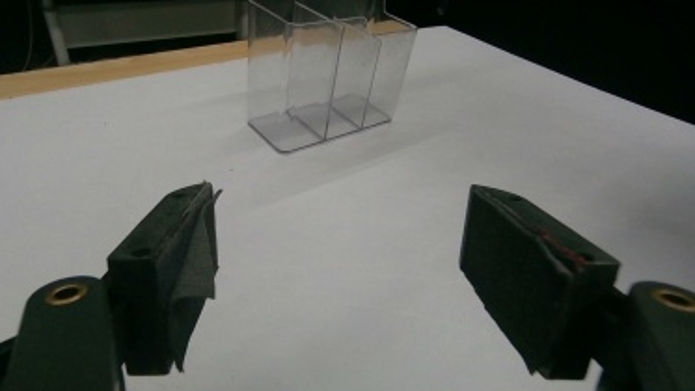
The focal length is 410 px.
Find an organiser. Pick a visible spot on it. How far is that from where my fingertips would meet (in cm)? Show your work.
Where the fingertips would meet: at (334, 220), depth ≈ 11.4 cm
Organiser: at (328, 43), depth ≈ 28.0 cm
Forward = object depth - fingertip depth = 28.0 - 11.4 = 16.6 cm
Right of the fingertips ≈ 1.0 cm
Down from the fingertips ≈ -11.2 cm
Distance = sqrt(forward^2 + right^2 + down^2) = sqrt(16.6^2 + 1.0^2 + (-11.2)^2) = 20.0 cm
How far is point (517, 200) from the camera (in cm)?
8.9
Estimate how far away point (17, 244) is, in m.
0.226
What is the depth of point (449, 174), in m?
0.325
